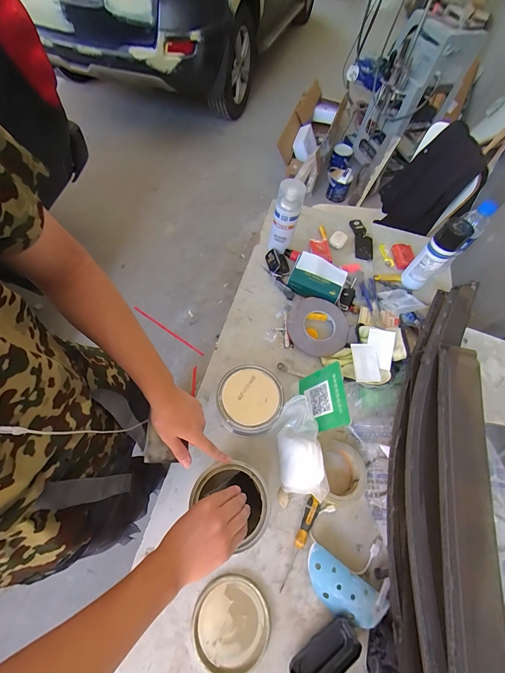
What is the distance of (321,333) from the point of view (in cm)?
72.9

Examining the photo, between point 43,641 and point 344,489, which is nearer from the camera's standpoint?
point 43,641

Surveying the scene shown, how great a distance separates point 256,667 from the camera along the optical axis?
17.25 inches

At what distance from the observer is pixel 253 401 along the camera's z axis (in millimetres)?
557

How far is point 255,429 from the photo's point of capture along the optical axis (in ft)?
1.755

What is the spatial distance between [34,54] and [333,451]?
1528 mm

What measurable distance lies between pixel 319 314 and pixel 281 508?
43.3 centimetres

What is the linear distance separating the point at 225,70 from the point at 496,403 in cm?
256.7

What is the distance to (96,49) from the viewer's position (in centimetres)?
169.0

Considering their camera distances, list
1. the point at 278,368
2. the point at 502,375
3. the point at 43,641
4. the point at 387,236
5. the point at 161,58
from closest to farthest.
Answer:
the point at 43,641 < the point at 278,368 < the point at 387,236 < the point at 502,375 < the point at 161,58

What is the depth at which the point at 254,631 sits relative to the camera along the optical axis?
45.2 centimetres

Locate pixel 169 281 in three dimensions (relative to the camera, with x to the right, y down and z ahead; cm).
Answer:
(-46.1, -30.5, 159.9)

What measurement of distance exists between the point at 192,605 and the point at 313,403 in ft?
1.279

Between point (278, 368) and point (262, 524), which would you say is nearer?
point (262, 524)

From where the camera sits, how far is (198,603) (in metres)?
0.466

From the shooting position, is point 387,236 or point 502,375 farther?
point 502,375

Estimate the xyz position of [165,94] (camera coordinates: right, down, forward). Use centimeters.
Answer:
(-56.8, -158.5, 188.5)

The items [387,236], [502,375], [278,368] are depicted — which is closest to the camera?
[278,368]

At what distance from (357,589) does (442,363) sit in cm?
43.4

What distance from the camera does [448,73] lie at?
1.802 metres

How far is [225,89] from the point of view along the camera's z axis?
2144 millimetres

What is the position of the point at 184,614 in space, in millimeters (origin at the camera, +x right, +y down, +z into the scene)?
(-109, 446, 459)

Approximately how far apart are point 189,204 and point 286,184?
4.609 ft
